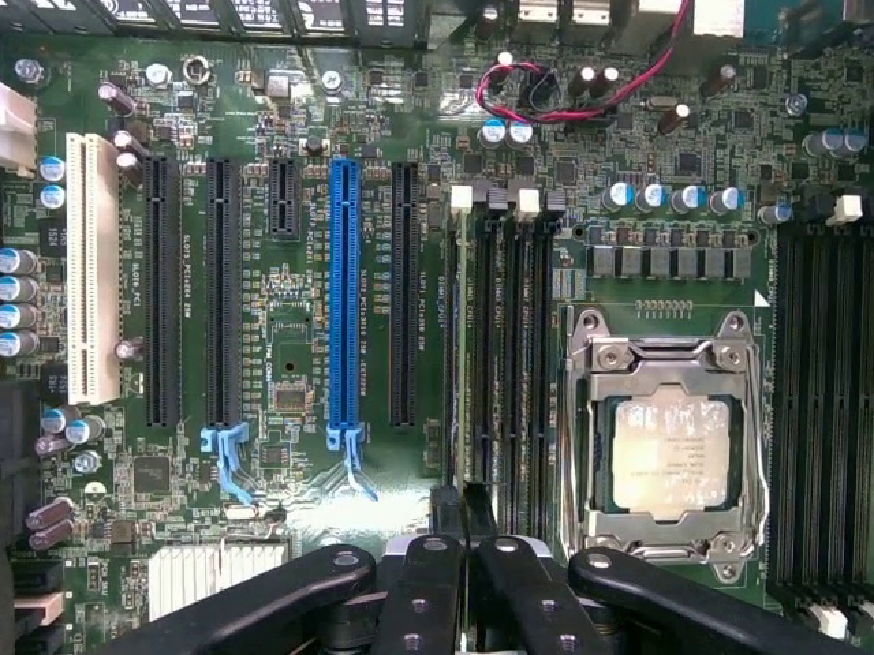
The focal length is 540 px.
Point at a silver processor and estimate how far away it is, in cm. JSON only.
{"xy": [669, 459], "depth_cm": 19.2}
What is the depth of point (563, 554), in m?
0.20
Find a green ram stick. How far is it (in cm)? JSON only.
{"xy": [463, 341], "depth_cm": 18.5}
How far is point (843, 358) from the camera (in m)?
0.20
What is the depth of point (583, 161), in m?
0.19
